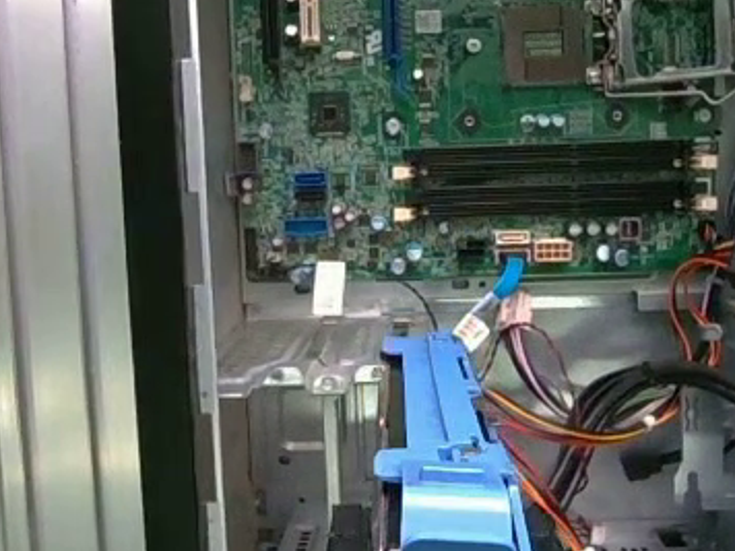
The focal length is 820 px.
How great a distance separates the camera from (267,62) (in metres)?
0.413

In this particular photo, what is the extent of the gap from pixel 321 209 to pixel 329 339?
0.080 meters

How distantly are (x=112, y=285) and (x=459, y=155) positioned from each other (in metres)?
0.204

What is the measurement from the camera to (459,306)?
1.429 feet

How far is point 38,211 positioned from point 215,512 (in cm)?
23.9

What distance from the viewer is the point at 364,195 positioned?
16.55 inches

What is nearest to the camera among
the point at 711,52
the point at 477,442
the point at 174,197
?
the point at 477,442

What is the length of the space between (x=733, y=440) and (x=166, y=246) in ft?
0.913

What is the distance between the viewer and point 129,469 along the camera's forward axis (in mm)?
471

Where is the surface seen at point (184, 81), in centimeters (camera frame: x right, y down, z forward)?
(-6.1, -6.5, 27.0)

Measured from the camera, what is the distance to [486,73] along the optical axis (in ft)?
1.342

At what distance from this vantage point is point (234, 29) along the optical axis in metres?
0.415

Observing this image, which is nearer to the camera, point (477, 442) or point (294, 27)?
point (477, 442)

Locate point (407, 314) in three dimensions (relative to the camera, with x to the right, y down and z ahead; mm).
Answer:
(21, 20, 431)

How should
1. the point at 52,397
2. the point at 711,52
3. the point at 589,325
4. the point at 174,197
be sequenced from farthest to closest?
the point at 52,397 > the point at 589,325 > the point at 711,52 > the point at 174,197

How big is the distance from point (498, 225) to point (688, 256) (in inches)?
3.85

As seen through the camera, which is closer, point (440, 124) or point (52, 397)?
point (440, 124)

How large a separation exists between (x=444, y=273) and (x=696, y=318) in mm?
128

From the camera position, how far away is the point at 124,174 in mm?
269

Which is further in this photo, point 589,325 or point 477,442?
point 589,325

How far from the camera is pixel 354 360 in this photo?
320 millimetres

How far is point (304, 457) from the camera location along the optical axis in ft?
1.497

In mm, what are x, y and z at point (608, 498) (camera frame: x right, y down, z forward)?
(132, 122, 451)
